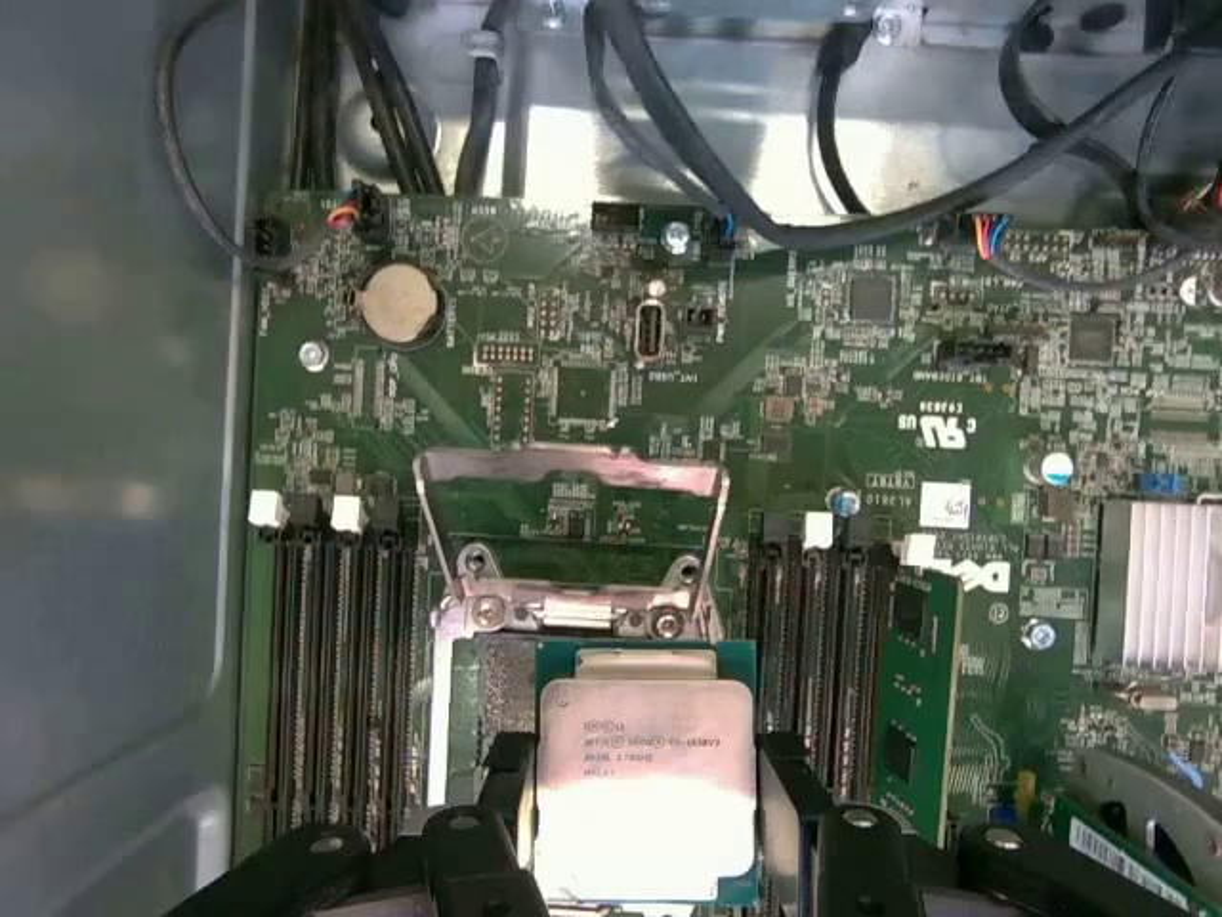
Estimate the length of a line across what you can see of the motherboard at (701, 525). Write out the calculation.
Physical size ≈ 23.8 cm
Endpoints: (256, 525), (1209, 525)
Size in pixels = 1209 − 256 = 953 px
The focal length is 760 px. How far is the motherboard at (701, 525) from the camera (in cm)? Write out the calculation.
Depth = focal length × physical size / size in pixels = 760 × 23.8 / 953 = 19.0 cm
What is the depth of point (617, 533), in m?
0.200
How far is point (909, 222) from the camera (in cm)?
18.8
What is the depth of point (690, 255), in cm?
19.9
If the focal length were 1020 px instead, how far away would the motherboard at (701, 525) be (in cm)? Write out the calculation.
Depth = focal length × physical size / size in pixels = 1020 × 23.8 / 953 = 25.5 cm
